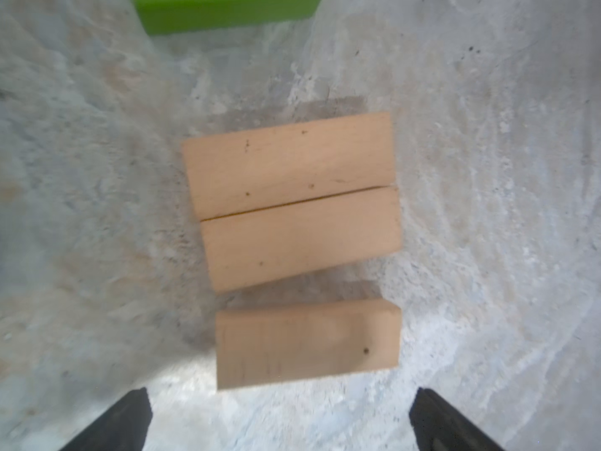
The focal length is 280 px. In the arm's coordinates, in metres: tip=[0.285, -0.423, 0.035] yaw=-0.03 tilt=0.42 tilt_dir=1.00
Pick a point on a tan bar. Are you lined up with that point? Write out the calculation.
Tan bar: at (307, 343)
Going straight down, the gripper lands at: (270, 380)
Error right in the picture: about 0.015 m
Error up in the picture: about 0.012 m
Picture right, in the arm's axes = (cos(yaw), sin(yaw)) = (cos(-0.03), sin(-0.03)) = (1.000, -0.030)
Picture up, in the arm's axes = (-sin(yaw), cos(yaw)) = (0.030, 1.000)
Move = error right * picture right + error up * picture up = 0.015 * (1.000, -0.030) + 0.012 * (0.030, 1.000) = (0.015, 0.012) m
New position = tip + move = (0.285, -0.423) + (0.015, 0.012) = (0.300, -0.411) m
Distance to move = sqrt(0.015^2 + 0.012^2) = 0.019 m
Lined up (within 0.02 m)? 0.019 < 0.02, so yes
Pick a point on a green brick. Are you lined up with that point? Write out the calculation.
Green brick: at (225, 1)
Going straight down, the gripper lands at: (270, 380)
Error right in the picture: about -0.015 m
Error up in the picture: about 0.121 m
Picture right, in the arm's axes = (cos(yaw), sin(yaw)) = (cos(-0.03), sin(-0.03)) = (1.000, -0.030)
Picture up, in the arm's axes = (-sin(yaw), cos(yaw)) = (0.030, 1.000)
Move = error right * picture right + error up * picture up = -0.015 * (1.000, -0.030) + 0.121 * (0.030, 1.000) = (-0.011, 0.121) m
New position = tip + move = (0.285, -0.423) + (-0.011, 0.121) = (0.274, -0.302) m
Distance to move = sqrt((-0.011)^2 + 0.121^2) = 0.121 m
Lined up (within 0.02 m)? 0.121 >= 0.02, so no
